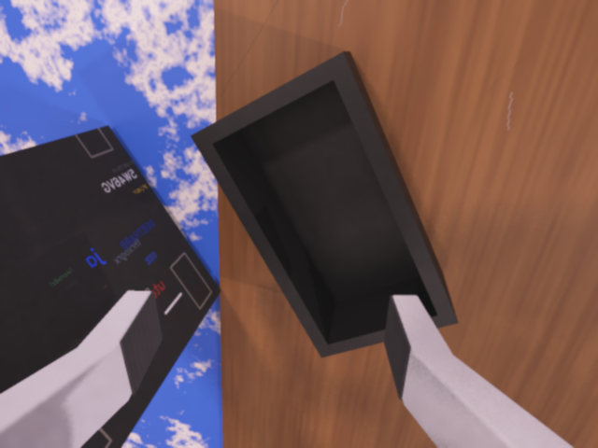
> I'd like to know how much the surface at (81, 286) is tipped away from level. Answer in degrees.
90°
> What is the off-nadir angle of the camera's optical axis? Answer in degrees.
27°
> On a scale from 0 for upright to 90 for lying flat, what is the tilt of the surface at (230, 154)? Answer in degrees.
0°
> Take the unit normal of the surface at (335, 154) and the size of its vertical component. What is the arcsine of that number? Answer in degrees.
90°
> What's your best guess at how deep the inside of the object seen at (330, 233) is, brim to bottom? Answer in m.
0.03 meters
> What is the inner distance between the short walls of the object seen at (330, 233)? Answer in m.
0.08 meters
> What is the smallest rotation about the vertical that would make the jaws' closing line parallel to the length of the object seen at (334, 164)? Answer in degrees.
62°
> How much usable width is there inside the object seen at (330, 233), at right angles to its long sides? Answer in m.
0.04 meters
